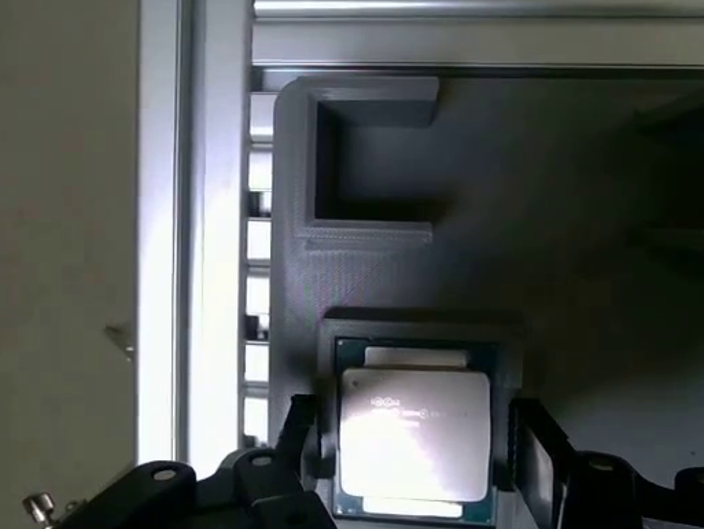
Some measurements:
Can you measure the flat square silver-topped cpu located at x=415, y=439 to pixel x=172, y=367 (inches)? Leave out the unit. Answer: 3.2
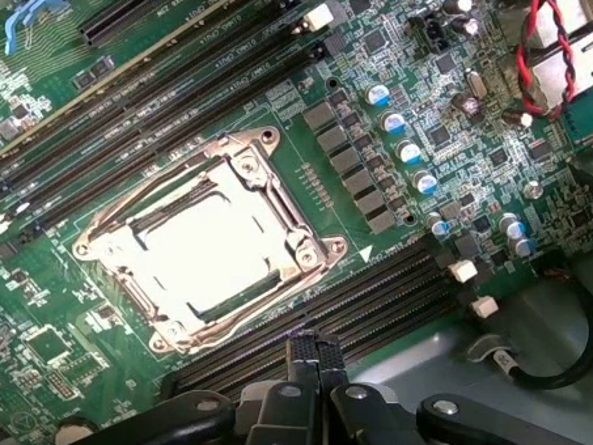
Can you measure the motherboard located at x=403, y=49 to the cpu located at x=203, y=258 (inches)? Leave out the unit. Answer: 4.5
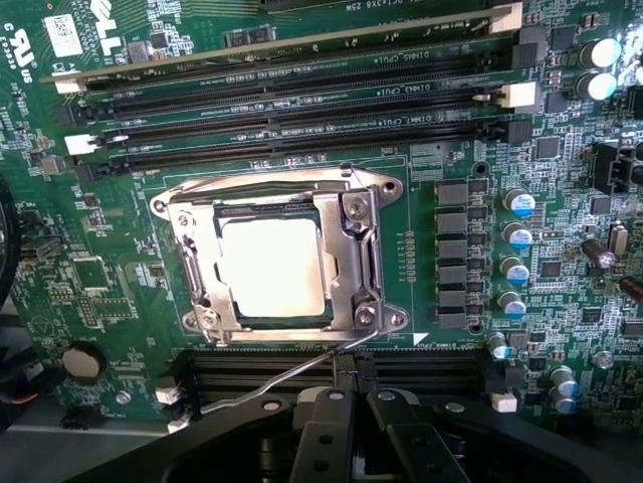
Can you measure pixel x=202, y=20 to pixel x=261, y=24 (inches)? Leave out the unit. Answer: 0.8
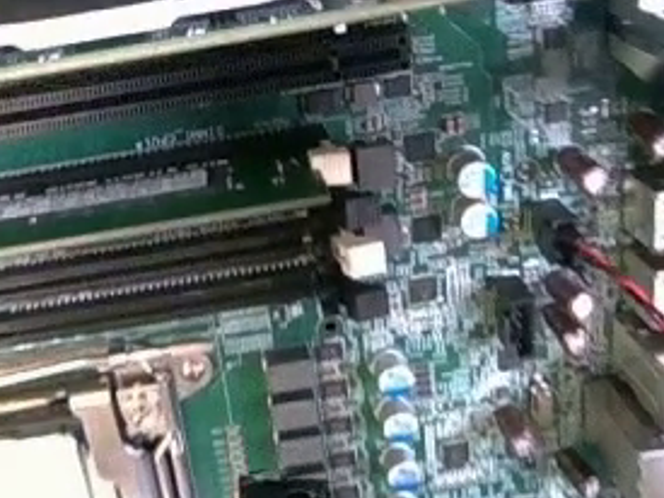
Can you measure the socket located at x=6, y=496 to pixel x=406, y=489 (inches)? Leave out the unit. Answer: 3.8
